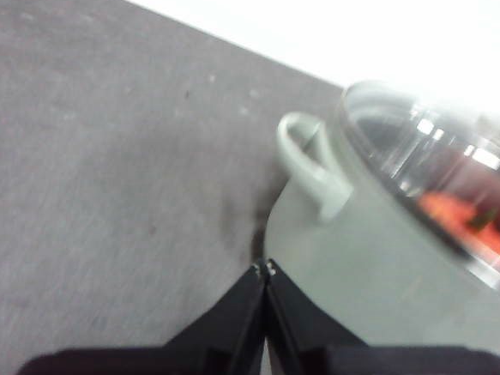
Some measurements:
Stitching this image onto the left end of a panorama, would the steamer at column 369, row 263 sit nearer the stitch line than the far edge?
Yes.
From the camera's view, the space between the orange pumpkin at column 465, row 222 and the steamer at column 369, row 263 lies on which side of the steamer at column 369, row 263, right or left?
Right.
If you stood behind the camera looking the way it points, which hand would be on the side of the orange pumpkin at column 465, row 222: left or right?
Right.
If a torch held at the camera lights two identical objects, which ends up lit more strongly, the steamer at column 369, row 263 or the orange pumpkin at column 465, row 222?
The steamer.
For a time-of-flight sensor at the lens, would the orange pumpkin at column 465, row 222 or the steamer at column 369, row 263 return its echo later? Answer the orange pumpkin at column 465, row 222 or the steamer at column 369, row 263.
The orange pumpkin.
